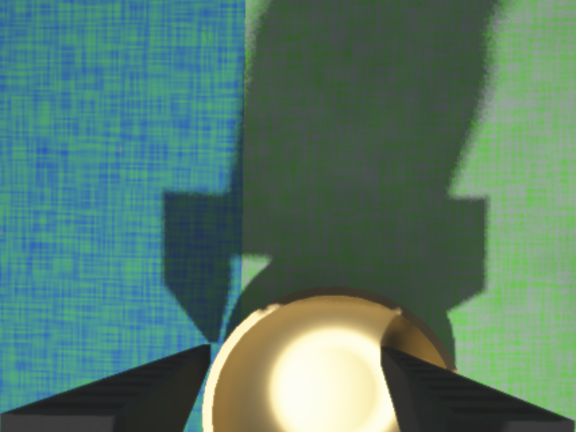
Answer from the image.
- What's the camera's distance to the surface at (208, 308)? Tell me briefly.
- 16.0 centimetres.
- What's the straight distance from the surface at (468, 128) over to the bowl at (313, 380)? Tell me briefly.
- About 11.2 centimetres.
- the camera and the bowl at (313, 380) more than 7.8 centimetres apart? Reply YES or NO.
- YES
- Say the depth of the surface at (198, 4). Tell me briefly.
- The surface at (198, 4) sits about 15.7 centimetres away.
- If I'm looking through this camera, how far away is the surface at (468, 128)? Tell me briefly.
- Looks like 15.1 centimetres.
